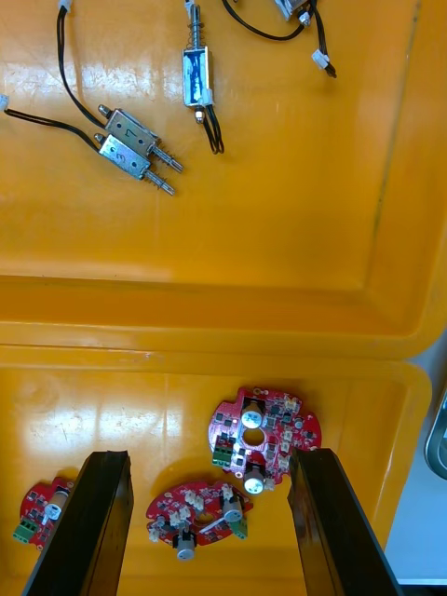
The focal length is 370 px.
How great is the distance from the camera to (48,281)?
0.255 m

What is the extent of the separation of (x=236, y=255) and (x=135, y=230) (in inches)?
2.82

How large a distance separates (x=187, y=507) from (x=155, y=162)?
0.280 meters

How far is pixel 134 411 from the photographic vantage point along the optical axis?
29.6 centimetres

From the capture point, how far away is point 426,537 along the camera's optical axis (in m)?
0.355

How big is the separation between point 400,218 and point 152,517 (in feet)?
1.013

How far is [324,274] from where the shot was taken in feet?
0.867

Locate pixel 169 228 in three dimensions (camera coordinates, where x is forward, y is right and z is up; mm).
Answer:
(251, -31, 41)

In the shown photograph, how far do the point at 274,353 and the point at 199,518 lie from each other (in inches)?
8.31

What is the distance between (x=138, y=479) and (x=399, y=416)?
222mm

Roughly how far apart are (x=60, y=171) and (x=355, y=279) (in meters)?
0.217

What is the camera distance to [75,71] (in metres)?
0.219

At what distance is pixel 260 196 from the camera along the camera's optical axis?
0.246m

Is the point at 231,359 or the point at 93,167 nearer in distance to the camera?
the point at 231,359

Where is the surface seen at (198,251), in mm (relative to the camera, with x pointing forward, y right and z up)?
(257, -11, 26)

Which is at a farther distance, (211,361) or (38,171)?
(38,171)

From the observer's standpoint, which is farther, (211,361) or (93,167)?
(93,167)

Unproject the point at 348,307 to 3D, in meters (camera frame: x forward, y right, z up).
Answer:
(0.247, 0.091, -0.013)

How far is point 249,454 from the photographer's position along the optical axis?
0.997 ft

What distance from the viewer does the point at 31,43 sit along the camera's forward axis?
0.213m

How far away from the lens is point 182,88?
223 mm
